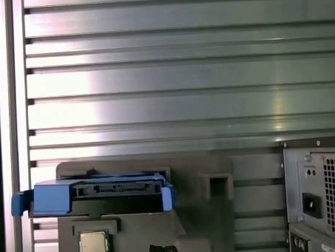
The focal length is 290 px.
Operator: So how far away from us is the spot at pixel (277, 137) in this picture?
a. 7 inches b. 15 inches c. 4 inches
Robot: b. 15 inches
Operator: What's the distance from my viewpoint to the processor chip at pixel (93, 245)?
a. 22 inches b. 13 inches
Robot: b. 13 inches
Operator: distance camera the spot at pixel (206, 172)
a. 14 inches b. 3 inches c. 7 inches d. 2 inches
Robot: a. 14 inches
